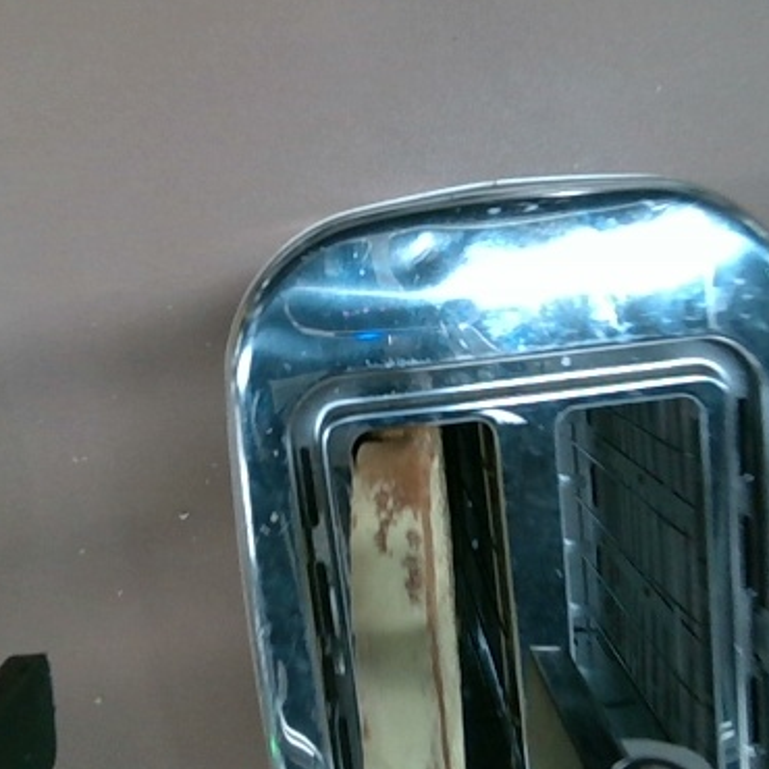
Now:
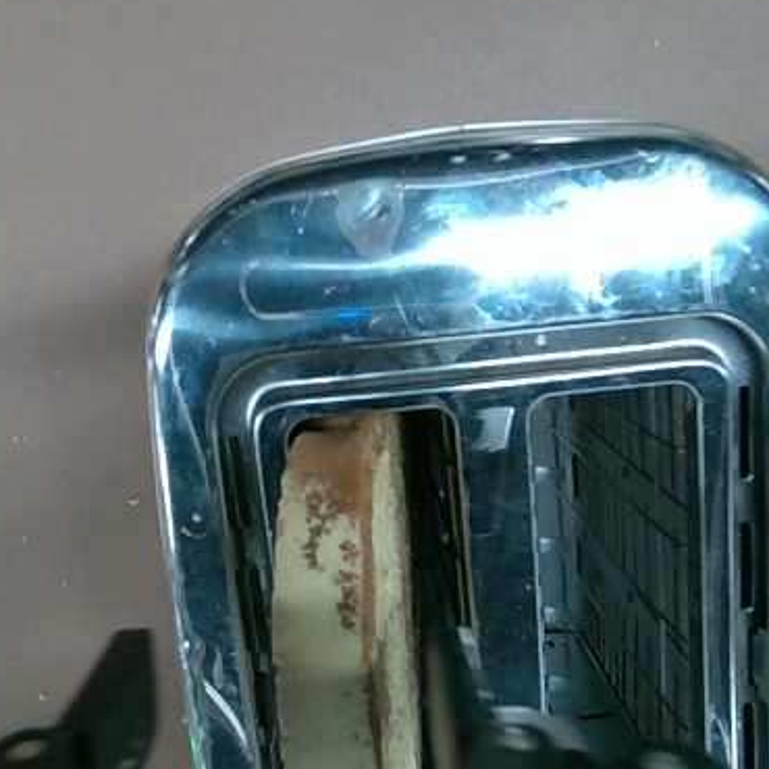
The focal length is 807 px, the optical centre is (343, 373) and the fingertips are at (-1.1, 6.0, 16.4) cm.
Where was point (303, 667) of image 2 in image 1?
[377, 635]
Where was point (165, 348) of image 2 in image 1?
[246, 373]
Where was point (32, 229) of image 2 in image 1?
[90, 266]
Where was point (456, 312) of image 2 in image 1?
[493, 339]
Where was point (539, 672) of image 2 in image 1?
[571, 655]
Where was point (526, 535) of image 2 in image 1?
[557, 529]
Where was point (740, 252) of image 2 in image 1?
[734, 284]
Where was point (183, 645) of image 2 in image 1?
[262, 629]
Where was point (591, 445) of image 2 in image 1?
[607, 454]
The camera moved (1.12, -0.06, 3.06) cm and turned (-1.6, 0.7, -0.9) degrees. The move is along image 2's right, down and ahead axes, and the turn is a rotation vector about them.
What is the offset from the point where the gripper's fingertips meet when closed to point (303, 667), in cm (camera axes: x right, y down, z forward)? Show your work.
In image 1: (377, 635)
Lens distortion: small
Without the rotation = (377, 635) rotated by (1.6, -0.7, 0.9) degrees = (363, 611)
Shift in x = 363 - 303 = 60 px
Pixels from centre = 363 - 343 = 20 px
Depth = (focal length * move right - pixels from centre * move ahead) / shift = (807 * 1.12 - 20 * 3.06) / 60 = (903.84 - 61.2) / 60 = 842.64 / 60 = 14.0 cm
Right of the camera = (x - centre x) * depth / focal length = (303 - 343) * 14.0 / 807 = -0.7 cm
Down from the camera = (y - centre y) * depth / focal length = (667 - 373) * 14.0 / 807 = 5.1 cm
Offset = (right, down, depth) - fingertips = (-0.7, 5.1, 14.0) - (-1.1, 6.0, 16.4) = (0.4, -0.9, -2.4) cm
Would the fingertips close on that exact spot? maybe
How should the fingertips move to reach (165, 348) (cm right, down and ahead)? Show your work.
In image 1: (246, 373)
Lens distortion: small
Without the rotation = (246, 373) rotated by (1.6, -0.7, 0.9) degrees = (236, 349)
Shift in x = 236 - 165 = 71 px
Pixels from centre = 236 - 343 = -107 px
Depth = (focal length * move right - pixels from centre * move ahead) / shift = (807 * 1.12 - (-107) * 3.06) / 71 = (903.84 - (-327.42)) / 71 = 1231.26 / 71 = 17.3 cm
Right of the camera = (x - centre x) * depth / focal length = (165 - 343) * 17.3 / 807 = -3.8 cm
Down from the camera = (y - centre y) * depth / focal length = (348 - 373) * 17.3 / 807 = -0.5 cm
Offset = (right, down, depth) - fingertips = (-3.8, -0.5, 17.3) - (-1.1, 6.0, 16.4) = (-2.7, -6.5, 0.9) cm
Would the fingertips close on that exact spot? no
